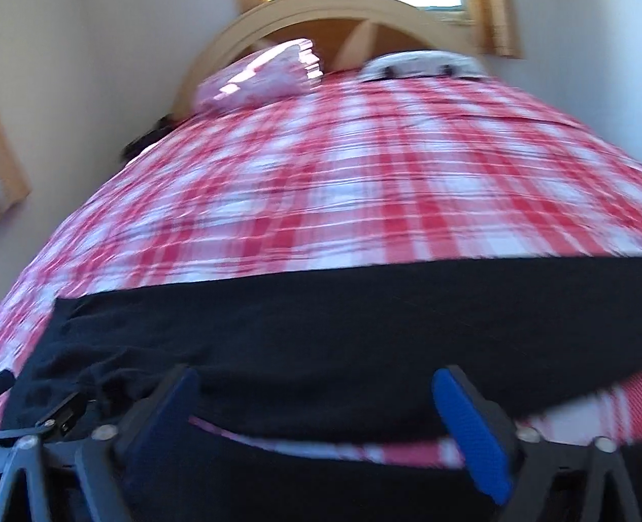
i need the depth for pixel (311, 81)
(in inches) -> 49.0
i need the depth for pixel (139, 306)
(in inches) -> 12.4
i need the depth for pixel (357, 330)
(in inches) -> 8.9
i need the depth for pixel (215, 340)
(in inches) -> 10.1
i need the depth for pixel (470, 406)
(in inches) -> 3.2
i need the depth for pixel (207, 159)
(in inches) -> 28.1
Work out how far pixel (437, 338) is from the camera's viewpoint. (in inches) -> 7.9
